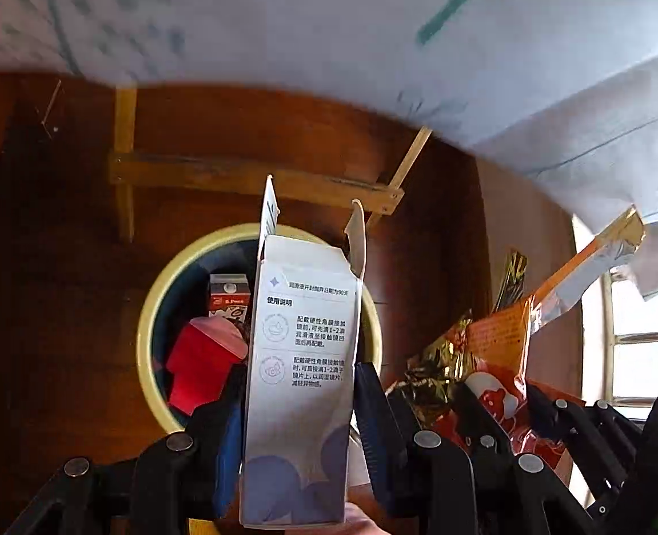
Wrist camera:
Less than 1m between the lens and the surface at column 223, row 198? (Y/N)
Y.
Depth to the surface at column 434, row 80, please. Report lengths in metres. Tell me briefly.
The estimated depth of the surface at column 434, row 80 from the camera is 0.109m.
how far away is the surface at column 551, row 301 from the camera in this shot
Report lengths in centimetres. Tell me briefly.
The distance from the camera to the surface at column 551, row 301 is 15.2cm.
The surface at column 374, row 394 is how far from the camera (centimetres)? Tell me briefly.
In camera coordinates, the surface at column 374, row 394 has a depth of 10.1cm.
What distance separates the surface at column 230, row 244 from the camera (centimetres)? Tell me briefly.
Along the camera's viewing axis, the surface at column 230, row 244 is 34.4cm out.
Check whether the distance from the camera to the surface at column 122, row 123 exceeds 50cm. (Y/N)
N.
